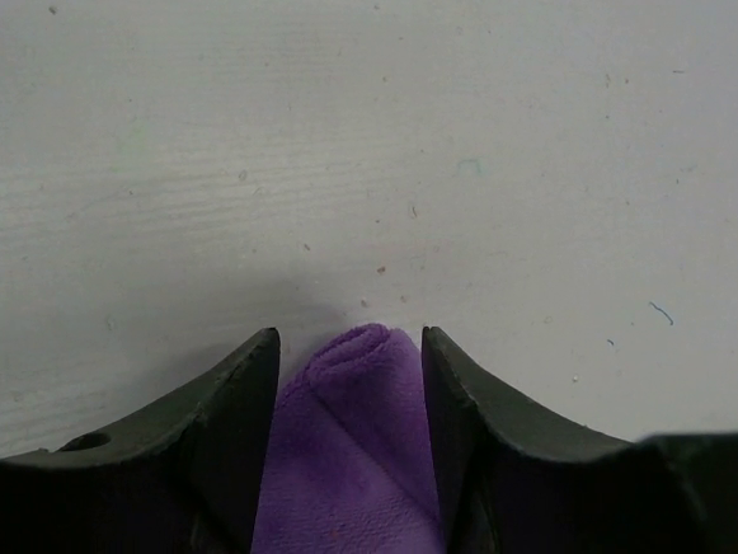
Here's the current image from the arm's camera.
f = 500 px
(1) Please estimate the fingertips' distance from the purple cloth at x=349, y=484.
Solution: 0.071 meters
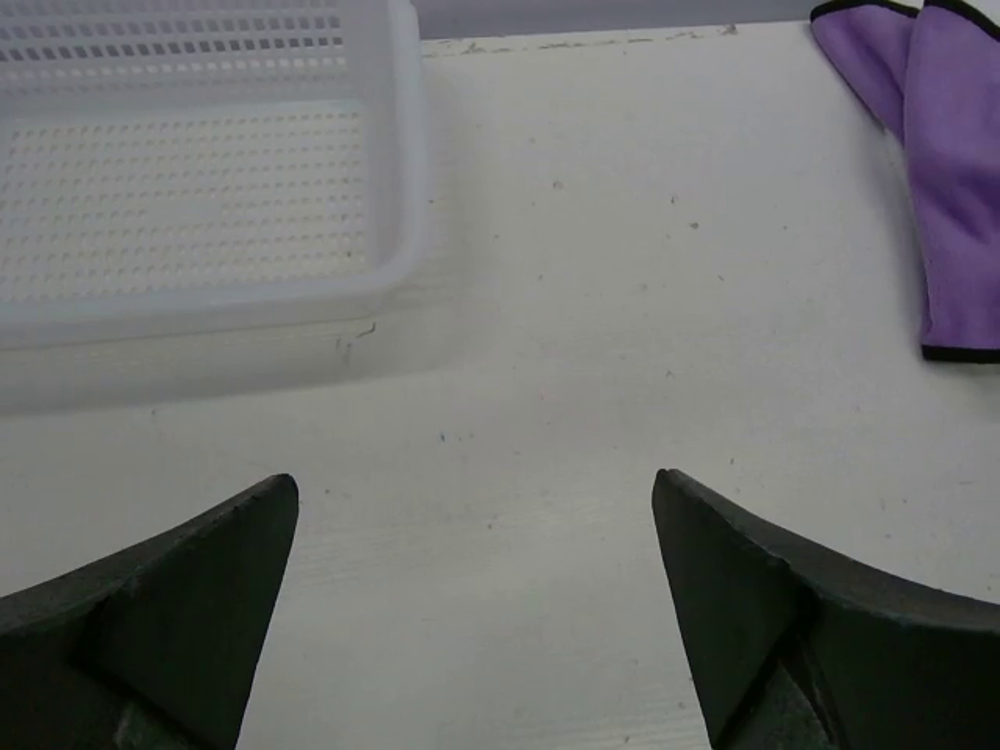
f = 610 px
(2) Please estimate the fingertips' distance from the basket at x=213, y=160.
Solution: 0.421 meters
